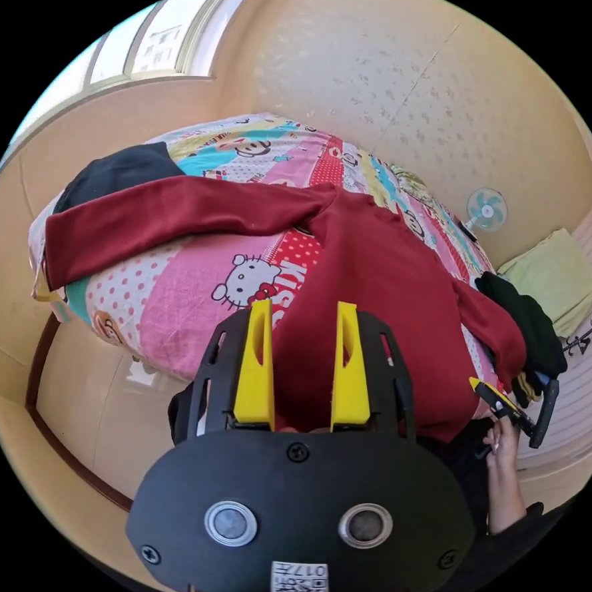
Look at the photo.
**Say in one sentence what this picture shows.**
A gripper with yellow fingertips is held over a dark red long-sleeved garment spread out on a bed with a colorful cartoon-patterned cover.

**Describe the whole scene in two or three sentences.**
A dark red long-sleeved top lies across a bed with a bright patterned cover, with dark folded fabric at either side. A black gripper with yellow fingertips fills the foreground, and a person's hand holds another black and yellow device at the right. Behind the bed are pale walls, a window at the upper left and a small fan at the right.

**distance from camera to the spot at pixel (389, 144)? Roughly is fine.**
1142 millimeters

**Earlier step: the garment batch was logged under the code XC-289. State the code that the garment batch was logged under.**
XC-289

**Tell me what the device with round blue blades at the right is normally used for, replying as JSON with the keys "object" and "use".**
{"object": "fan", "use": "moving air to cool people or a room"}

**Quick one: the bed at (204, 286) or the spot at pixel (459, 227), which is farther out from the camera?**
the spot at pixel (459, 227)

